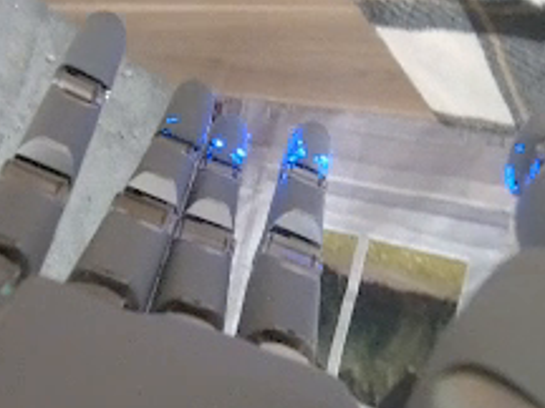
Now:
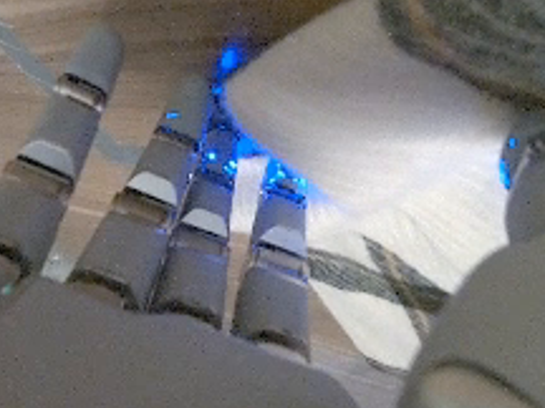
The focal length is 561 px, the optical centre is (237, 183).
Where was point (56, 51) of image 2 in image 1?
out of view
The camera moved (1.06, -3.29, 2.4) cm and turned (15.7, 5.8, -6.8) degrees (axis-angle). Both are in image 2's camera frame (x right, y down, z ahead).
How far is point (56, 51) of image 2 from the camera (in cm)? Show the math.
In image 1: out of view, so can't triangulate
Depth ≈ 21.6 cm
